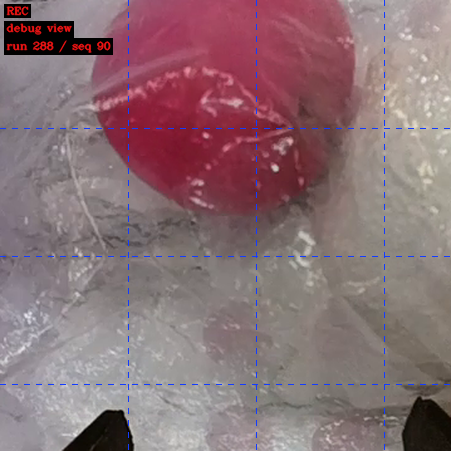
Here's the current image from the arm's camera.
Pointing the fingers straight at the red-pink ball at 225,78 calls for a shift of 1.0 cm left and 7.3 cm up.
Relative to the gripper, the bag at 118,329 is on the left.
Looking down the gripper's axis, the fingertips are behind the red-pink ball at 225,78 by 3.4 cm.
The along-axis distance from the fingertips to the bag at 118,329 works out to 6.5 cm.
